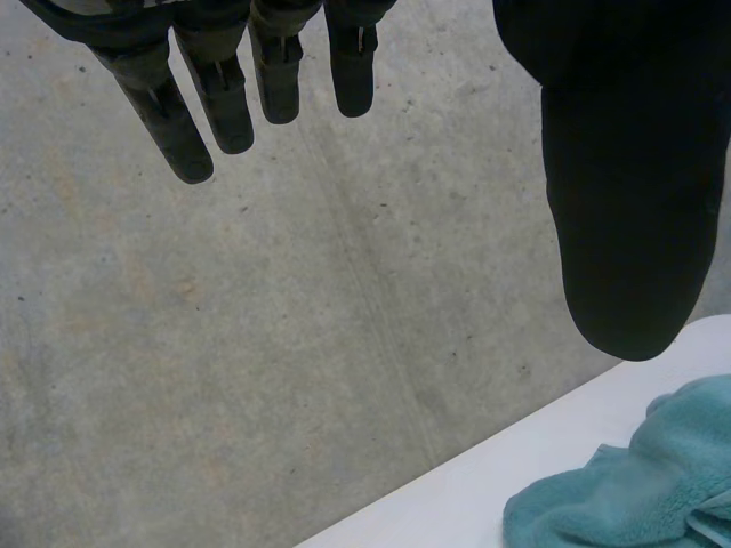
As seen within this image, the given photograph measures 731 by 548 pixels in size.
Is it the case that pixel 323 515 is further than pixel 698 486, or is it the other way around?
pixel 323 515

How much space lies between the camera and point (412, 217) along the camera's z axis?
74.0 cm

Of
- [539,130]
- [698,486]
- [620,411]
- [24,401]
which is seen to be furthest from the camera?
[539,130]

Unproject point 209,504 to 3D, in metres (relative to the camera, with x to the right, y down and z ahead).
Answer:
(-0.221, 0.319, 0.626)

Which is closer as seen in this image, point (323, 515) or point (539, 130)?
point (323, 515)

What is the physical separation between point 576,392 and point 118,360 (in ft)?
2.430

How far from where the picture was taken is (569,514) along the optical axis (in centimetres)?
40.2

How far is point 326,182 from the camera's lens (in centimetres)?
70.3

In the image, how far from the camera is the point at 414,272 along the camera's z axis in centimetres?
73.4

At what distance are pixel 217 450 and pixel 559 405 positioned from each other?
1.845 ft

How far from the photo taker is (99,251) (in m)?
0.608

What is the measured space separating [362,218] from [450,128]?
22.8 centimetres

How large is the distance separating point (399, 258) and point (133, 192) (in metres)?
0.403

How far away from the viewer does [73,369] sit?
1.940ft

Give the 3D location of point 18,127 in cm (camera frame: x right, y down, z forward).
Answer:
(-46.1, -20.0, 58.9)

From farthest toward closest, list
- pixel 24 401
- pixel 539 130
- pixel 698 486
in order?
pixel 539 130, pixel 24 401, pixel 698 486

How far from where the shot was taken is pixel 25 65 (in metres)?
0.595

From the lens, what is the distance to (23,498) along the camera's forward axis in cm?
56.7

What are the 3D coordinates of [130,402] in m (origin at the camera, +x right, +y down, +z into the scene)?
(-0.322, 0.170, 0.608)

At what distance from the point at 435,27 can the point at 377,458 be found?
2.387 ft

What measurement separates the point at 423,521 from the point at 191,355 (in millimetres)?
392

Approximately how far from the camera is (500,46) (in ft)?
2.655
